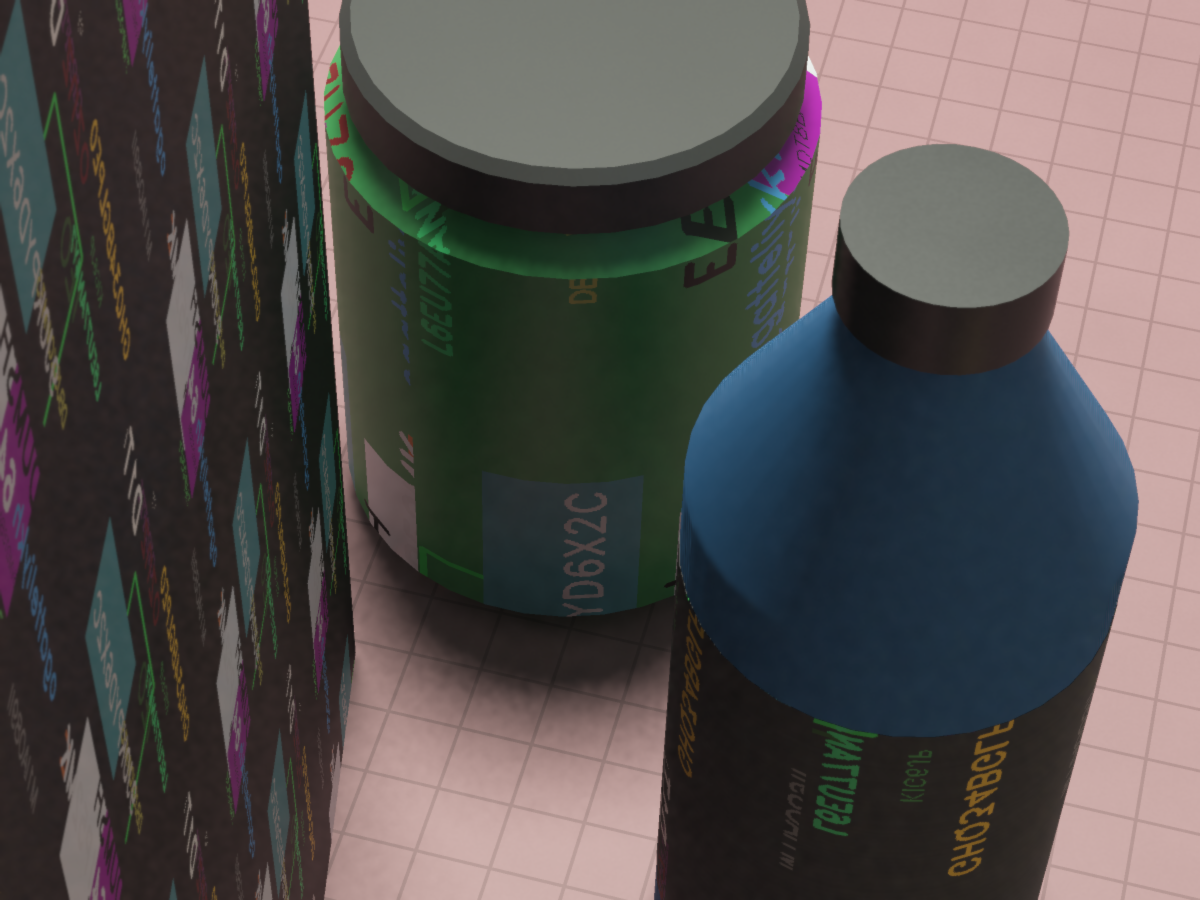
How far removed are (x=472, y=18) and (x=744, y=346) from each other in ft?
0.246

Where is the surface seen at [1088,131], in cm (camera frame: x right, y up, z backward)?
(10.9, 7.1, -63.6)

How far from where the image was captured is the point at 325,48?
2.126 ft

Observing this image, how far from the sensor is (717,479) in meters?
0.403

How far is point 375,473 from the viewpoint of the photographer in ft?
1.759

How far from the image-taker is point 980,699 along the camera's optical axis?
39.9 cm

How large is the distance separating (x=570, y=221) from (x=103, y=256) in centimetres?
19.8

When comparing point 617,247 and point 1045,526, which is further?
point 617,247

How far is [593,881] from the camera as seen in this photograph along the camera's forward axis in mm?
508

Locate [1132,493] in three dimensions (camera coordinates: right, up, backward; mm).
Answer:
(77, -6, -408)

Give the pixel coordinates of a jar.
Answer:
[557,271]

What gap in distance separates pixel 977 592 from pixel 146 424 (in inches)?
5.35

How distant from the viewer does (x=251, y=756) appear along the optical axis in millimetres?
395

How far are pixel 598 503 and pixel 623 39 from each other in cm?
8.7

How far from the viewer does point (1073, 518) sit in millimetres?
392

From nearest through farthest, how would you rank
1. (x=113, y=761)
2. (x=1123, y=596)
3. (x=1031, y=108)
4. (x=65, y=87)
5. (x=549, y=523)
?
(x=65, y=87), (x=113, y=761), (x=549, y=523), (x=1123, y=596), (x=1031, y=108)

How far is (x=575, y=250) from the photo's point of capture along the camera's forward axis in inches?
18.38

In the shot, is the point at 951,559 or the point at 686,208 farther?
the point at 686,208
